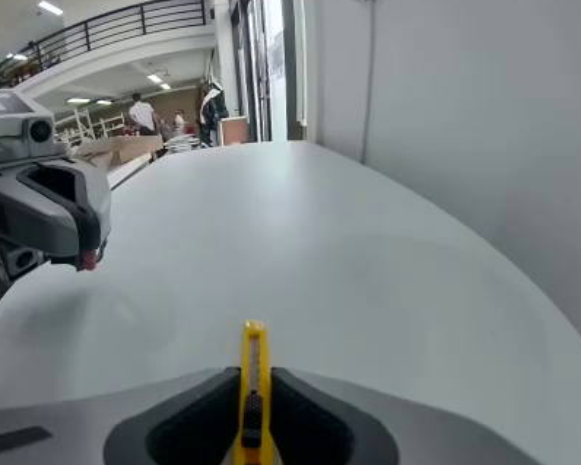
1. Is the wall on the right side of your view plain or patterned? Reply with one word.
Plain
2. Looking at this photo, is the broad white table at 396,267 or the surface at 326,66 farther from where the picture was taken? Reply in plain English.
The surface at 326,66.
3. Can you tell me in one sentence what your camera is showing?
My dark gripper is holding a slim yellow tool over a broad white surface, with another robotic device on the left and people in a large indoor space behind.
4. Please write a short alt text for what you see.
A robot gripper holds a yellow tool above a wide white tabletop in a bright indoor space.
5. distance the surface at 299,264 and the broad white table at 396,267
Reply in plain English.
Roughly 3.8 inches in a straight line.
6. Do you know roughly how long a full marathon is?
About 42 kilometres
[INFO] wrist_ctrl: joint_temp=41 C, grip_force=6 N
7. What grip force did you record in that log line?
6 N
